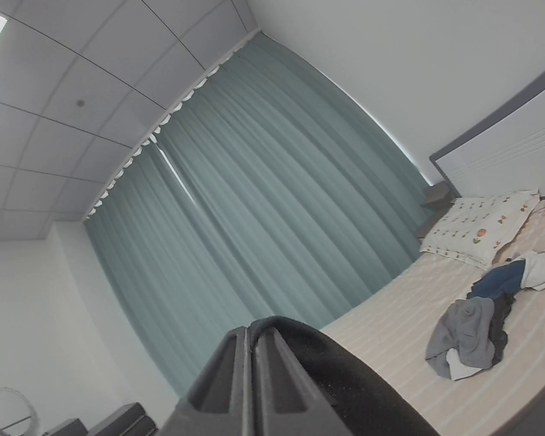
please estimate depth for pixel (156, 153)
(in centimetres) About 214.6 cm
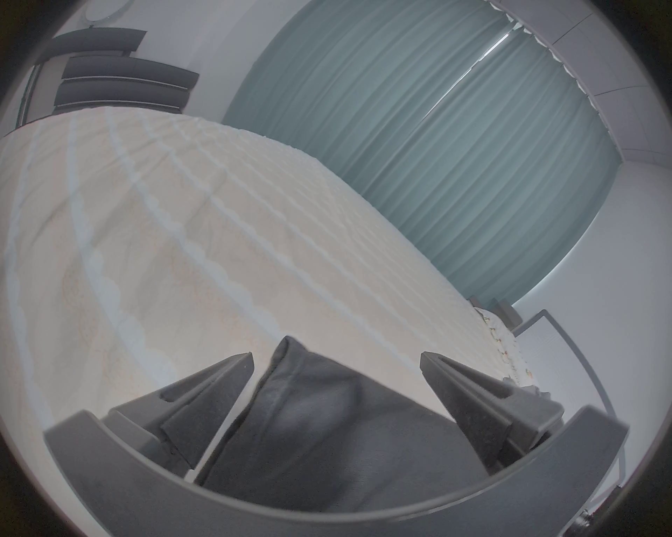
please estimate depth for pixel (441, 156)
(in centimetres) About 103.1 cm
